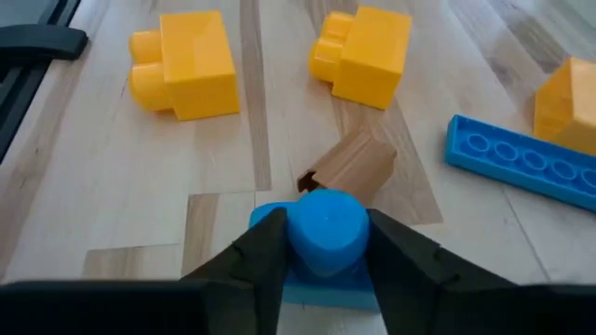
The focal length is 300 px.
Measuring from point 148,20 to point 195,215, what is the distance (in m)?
0.17

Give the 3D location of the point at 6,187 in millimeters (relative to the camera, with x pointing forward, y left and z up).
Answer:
(154, 150, -10)

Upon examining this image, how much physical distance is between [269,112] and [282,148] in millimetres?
30

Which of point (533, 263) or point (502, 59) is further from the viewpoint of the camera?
point (502, 59)

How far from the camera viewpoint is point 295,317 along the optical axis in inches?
5.16

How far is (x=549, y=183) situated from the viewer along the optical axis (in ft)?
0.53

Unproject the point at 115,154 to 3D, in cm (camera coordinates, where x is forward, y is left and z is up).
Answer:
(16.9, 10.3, 0.8)

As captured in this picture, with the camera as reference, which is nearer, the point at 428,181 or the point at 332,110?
the point at 428,181

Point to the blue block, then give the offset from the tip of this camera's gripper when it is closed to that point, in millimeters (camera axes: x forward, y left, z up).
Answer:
[323, 232], offset (-22, 3, 0)

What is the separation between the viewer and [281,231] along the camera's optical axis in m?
0.09

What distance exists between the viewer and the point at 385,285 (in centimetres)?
8.4

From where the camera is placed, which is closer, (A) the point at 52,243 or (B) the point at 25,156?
(A) the point at 52,243

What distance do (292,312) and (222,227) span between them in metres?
0.05

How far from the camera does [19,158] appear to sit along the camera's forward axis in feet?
0.54

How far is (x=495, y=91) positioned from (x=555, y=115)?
45 millimetres

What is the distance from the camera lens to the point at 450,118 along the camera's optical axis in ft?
0.67

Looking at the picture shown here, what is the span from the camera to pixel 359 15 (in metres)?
0.20

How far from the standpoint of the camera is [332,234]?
87 millimetres
